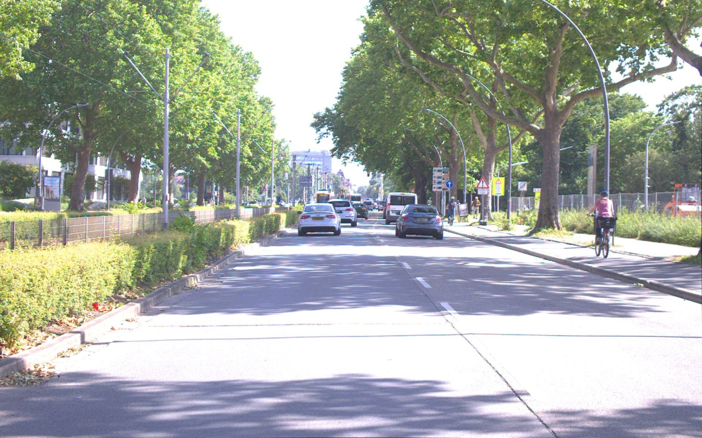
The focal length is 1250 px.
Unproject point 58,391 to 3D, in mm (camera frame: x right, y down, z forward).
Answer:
(-2375, 1438, 10248)

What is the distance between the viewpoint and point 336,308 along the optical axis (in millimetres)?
17948

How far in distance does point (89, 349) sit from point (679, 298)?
38.8 feet

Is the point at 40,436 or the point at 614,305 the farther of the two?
the point at 614,305

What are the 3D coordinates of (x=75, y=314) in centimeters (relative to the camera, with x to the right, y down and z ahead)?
(-302, 109, 1384)

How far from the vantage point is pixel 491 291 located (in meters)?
21.4

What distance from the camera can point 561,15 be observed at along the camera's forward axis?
1825 inches

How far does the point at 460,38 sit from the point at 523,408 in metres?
48.3

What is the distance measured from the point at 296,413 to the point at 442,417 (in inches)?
41.9

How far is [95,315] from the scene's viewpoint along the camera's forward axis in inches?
586

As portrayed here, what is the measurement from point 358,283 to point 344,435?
14.8 meters

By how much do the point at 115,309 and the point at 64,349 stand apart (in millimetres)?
4413

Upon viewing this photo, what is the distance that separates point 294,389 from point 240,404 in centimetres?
66

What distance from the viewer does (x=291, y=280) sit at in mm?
24383

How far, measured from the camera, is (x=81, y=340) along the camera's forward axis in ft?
43.2

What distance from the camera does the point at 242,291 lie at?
2126 centimetres

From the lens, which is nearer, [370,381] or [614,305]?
[370,381]

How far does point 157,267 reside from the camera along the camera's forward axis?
19354mm

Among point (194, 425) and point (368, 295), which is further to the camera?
point (368, 295)

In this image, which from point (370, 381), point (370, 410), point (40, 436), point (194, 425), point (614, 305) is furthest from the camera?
point (614, 305)

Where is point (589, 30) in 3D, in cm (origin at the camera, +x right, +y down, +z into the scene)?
(843, -642, 4391)

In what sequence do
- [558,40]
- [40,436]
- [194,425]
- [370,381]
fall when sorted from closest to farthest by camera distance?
[40,436]
[194,425]
[370,381]
[558,40]

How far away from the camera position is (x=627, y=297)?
2122cm
